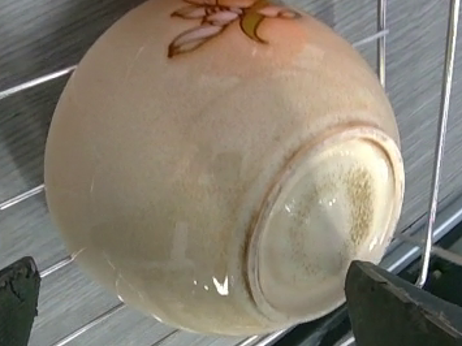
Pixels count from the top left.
For my depth test, please say which of the cream flowered bowl seen at [225, 167] and the rack seen at [419, 242] is the farther object.

The rack.

gripper aperture needed for the cream flowered bowl seen at [225, 167]? A rough figure will do.

10 centimeters.

